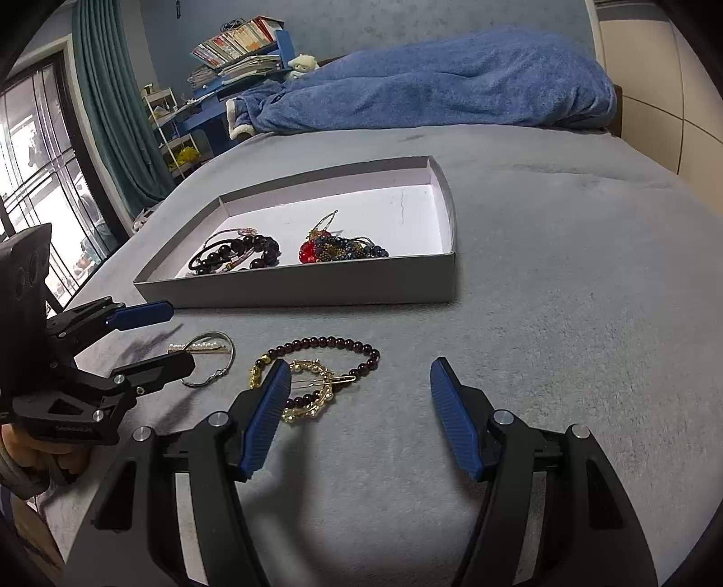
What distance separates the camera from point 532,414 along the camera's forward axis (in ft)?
0.336

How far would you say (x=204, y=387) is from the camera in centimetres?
15.3

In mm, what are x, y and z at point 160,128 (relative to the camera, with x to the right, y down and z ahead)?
(-1507, -1279, 1422)

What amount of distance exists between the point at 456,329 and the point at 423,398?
0.046 meters

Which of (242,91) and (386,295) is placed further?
(242,91)

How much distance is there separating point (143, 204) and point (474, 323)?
7.187 feet

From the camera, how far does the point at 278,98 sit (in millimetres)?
857

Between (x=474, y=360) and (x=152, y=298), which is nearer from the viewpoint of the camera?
(x=474, y=360)

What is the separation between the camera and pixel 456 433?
79 millimetres

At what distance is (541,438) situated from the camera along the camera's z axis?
0.063 metres

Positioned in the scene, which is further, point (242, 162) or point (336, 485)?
point (242, 162)

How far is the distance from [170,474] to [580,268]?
0.851 feet

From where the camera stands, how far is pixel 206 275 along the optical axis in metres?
0.180

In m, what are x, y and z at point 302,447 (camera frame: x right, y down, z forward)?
(-0.026, 0.072, 0.117)

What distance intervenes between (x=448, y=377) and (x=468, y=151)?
43.4 centimetres

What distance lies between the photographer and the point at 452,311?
16.1cm

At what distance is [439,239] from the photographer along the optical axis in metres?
0.214
